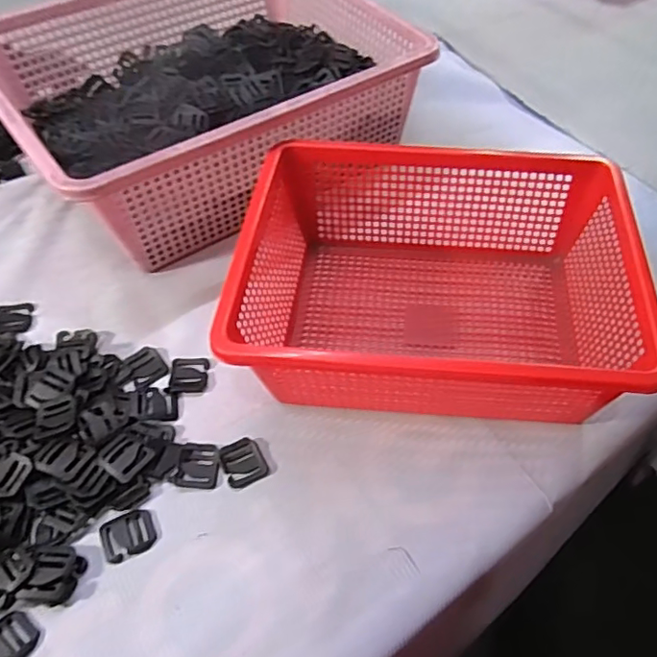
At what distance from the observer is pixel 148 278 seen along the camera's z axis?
1.806 feet

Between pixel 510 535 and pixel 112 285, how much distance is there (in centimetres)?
42.1

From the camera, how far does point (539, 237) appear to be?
51.4 centimetres

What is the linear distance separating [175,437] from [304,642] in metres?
0.18

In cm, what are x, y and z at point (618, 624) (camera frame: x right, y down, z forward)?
(45.7, 46.8, 78.1)

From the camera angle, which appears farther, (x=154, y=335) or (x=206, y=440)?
(x=154, y=335)

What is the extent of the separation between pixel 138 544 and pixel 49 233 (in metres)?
0.36

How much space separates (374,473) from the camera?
0.40m

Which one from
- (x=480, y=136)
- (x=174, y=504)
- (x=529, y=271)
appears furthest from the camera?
(x=480, y=136)

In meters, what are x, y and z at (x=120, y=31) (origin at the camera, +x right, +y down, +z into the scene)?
(-0.228, -0.329, 0.670)

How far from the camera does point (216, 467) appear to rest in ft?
1.35

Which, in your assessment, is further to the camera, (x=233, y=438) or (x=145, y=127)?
(x=145, y=127)

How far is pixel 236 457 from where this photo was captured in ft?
1.36

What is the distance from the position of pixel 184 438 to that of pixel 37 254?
0.901 feet

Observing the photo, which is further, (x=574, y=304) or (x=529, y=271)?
(x=529, y=271)

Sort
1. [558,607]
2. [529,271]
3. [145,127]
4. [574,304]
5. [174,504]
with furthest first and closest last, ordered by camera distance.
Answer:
[558,607] > [145,127] > [529,271] > [574,304] > [174,504]

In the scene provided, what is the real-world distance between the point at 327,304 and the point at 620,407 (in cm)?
26.7

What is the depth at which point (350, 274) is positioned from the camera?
0.53 m

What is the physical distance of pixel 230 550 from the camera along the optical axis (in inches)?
14.69

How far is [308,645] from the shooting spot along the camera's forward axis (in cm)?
33.4

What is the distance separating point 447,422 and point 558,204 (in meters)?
0.23

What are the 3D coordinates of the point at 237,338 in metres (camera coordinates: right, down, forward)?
(-0.060, 0.008, 0.380)

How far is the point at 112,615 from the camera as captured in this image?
1.164ft
